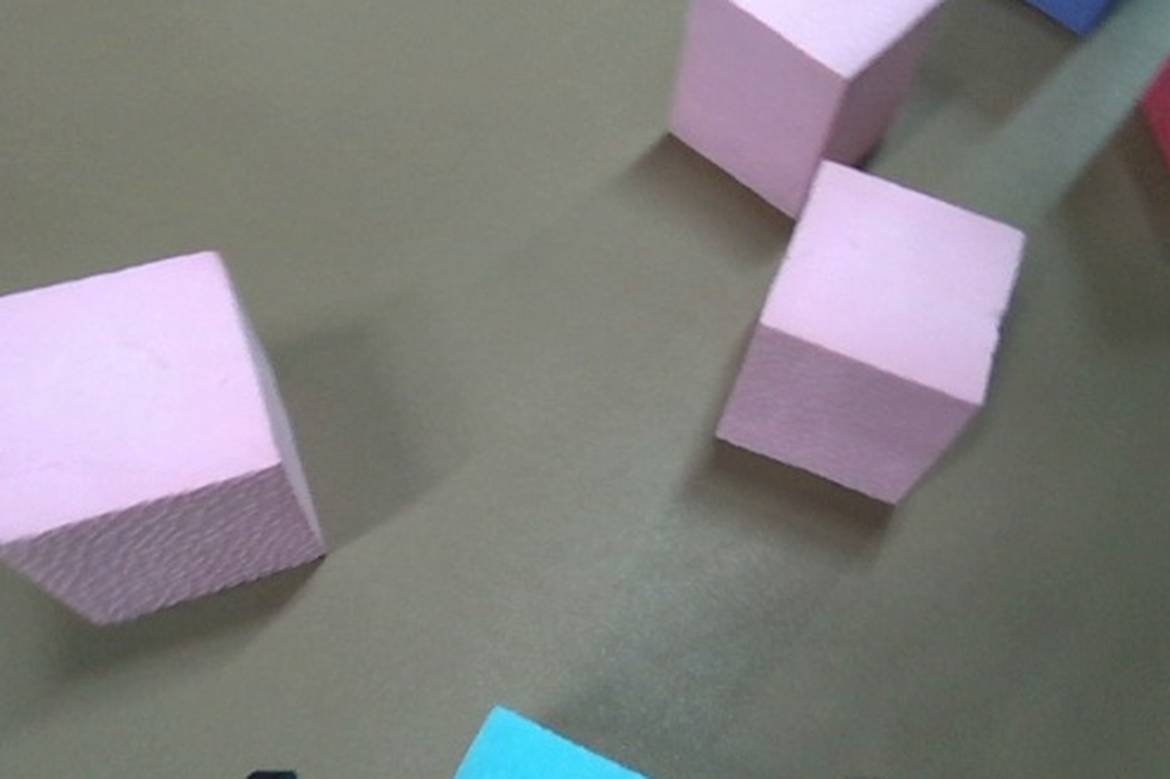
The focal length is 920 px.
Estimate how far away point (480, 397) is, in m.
0.281
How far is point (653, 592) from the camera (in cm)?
26.0
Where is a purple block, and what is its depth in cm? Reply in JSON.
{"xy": [867, 366], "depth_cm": 23.0}
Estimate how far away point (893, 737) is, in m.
0.249
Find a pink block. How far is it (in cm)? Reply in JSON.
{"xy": [138, 478], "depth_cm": 19.7}
